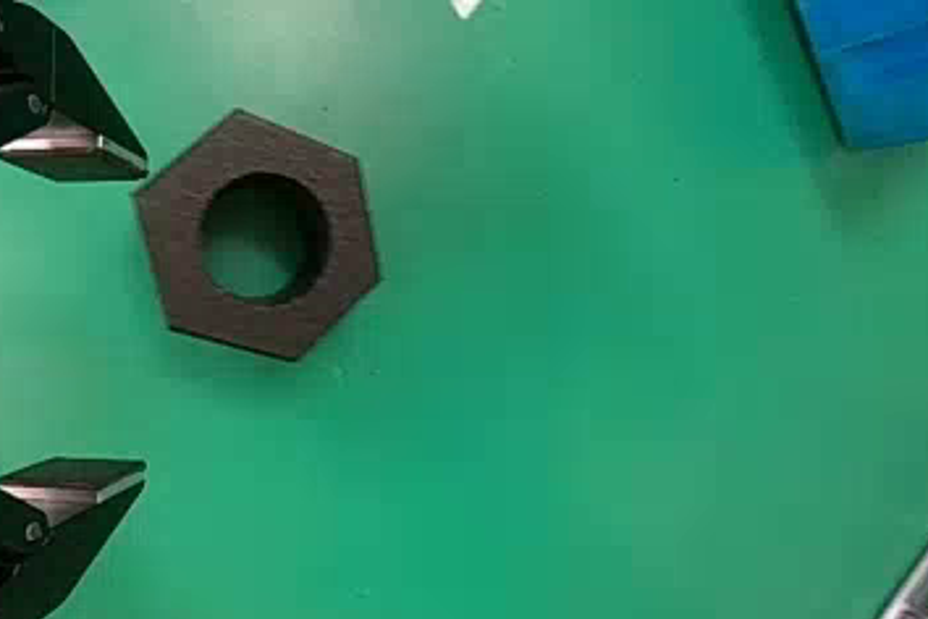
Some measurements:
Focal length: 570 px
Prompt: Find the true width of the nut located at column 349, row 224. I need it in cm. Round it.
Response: 9

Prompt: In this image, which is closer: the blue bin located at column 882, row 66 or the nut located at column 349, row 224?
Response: nut

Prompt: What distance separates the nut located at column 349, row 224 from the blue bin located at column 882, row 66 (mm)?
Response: 354

